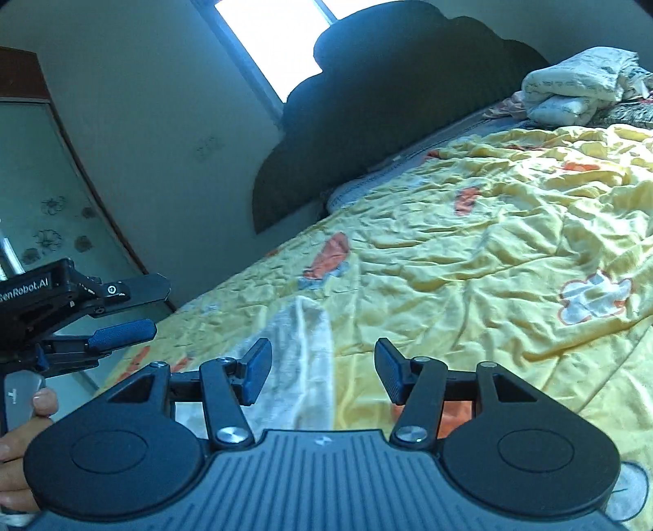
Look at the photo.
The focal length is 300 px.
> The quilt at x=489, y=253 nearer to the lens than pixel x=222, y=286? (yes/no)
Yes.
> what's the real distance the quilt at x=489, y=253 to the towel at x=304, y=339
approx 20.3 cm
> Estimate depth: the towel at x=304, y=339.
25.9 cm.
> Of pixel x=225, y=220 and pixel x=293, y=355, which lies nearer to the camera?
Pixel x=293, y=355 is closer.
> Nearer to camera: pixel x=456, y=118, or pixel x=191, y=270?
Pixel x=456, y=118, it seems.
